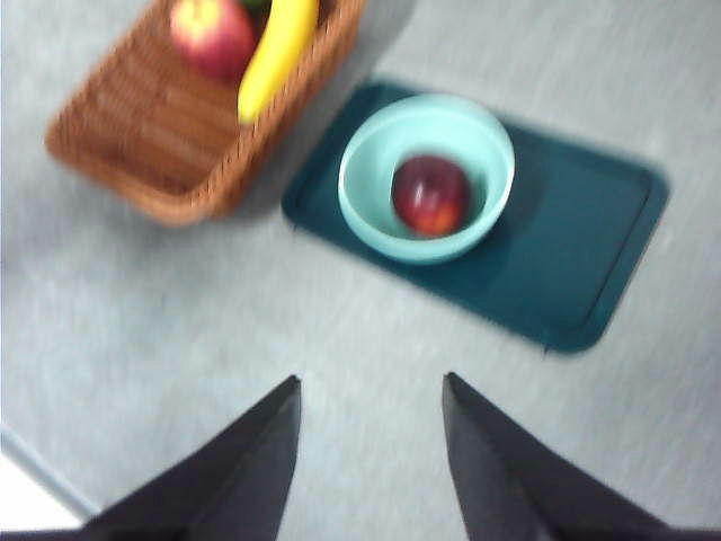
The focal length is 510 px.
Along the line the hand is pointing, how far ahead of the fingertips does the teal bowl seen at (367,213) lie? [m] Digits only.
0.264
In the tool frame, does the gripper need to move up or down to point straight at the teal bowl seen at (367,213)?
down
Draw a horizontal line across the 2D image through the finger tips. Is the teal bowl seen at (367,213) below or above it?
above
